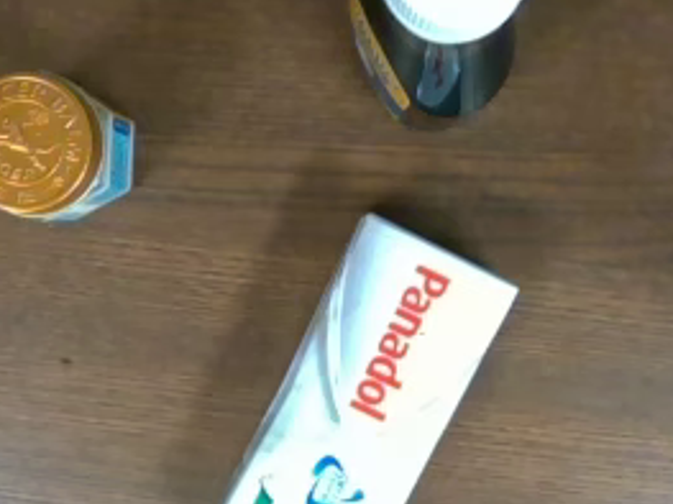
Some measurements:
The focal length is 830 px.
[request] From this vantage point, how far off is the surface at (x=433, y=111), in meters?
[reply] 0.232 meters
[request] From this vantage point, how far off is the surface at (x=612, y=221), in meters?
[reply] 0.275 meters
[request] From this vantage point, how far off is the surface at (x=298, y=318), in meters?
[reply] 0.277 meters
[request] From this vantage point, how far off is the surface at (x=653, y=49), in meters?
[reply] 0.273 meters
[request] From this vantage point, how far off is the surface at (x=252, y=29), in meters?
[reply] 0.274 meters
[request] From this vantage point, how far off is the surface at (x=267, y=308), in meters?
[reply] 0.278 meters
